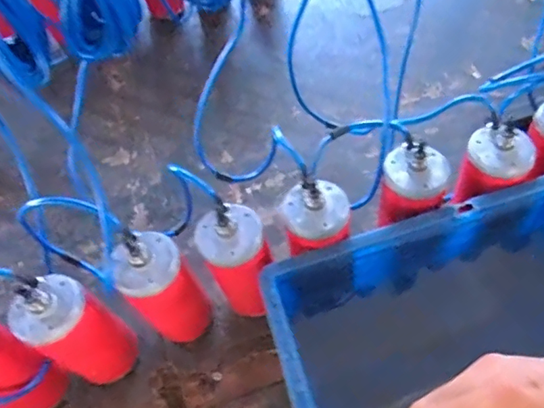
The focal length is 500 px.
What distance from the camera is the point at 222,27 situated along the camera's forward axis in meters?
0.95

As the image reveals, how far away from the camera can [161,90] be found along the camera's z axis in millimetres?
898

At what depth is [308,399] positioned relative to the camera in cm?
47.7

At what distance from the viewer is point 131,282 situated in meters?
0.54

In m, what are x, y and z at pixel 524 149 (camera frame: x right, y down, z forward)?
(0.293, -0.063, 0.568)

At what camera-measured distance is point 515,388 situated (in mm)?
257

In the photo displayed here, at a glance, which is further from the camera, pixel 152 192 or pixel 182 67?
pixel 182 67

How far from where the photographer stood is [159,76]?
926 millimetres

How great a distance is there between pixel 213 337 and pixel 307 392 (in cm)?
22.5

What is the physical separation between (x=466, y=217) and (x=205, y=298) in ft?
1.13

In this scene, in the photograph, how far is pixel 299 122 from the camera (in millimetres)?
866

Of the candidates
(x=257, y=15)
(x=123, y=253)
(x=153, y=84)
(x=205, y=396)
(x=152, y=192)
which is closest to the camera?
(x=123, y=253)

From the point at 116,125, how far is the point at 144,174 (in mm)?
113

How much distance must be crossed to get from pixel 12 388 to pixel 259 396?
27.4cm

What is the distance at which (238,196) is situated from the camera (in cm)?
78.8

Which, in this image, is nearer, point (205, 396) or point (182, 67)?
point (205, 396)

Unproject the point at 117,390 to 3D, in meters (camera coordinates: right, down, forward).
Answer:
(-0.193, 0.232, 0.641)

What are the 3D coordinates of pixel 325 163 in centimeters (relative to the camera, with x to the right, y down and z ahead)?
(8.7, -6.6, 81.0)

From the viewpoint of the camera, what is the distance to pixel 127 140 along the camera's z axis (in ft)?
2.79

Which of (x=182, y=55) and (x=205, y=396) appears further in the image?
(x=182, y=55)

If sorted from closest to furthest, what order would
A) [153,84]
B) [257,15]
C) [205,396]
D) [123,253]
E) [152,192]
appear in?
[123,253]
[205,396]
[152,192]
[153,84]
[257,15]

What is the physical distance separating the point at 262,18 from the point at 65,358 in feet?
2.39

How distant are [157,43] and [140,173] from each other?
1.029 feet
